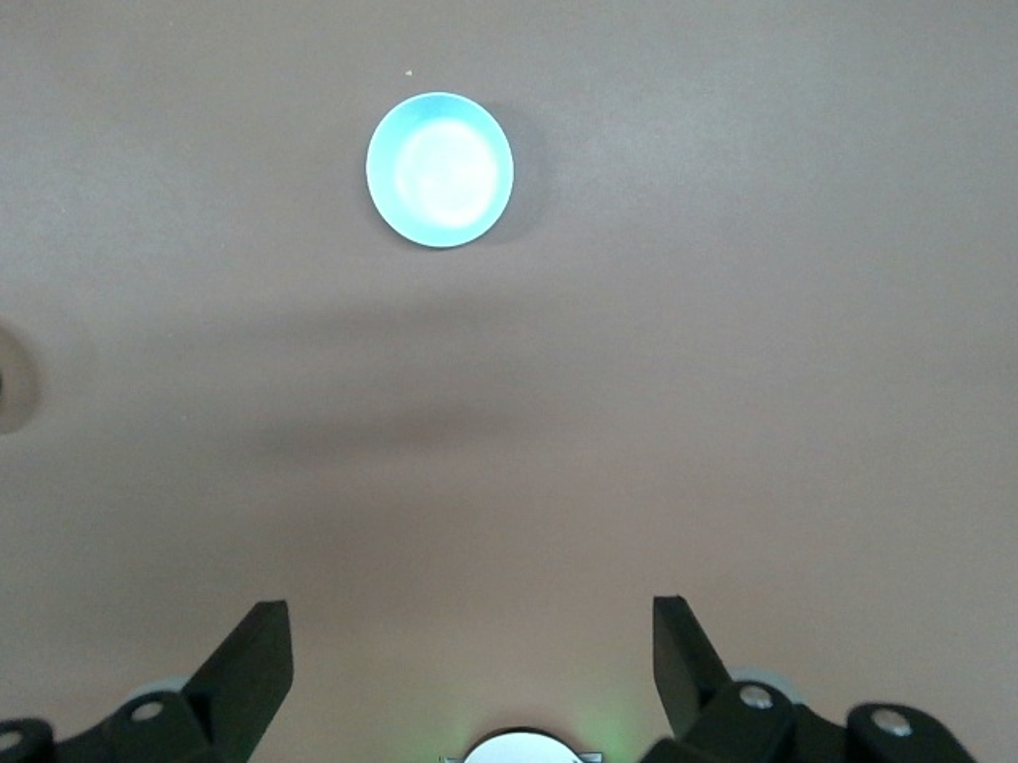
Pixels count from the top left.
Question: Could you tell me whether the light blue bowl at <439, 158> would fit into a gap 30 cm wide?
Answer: yes

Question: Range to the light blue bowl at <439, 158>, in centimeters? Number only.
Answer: 53.4

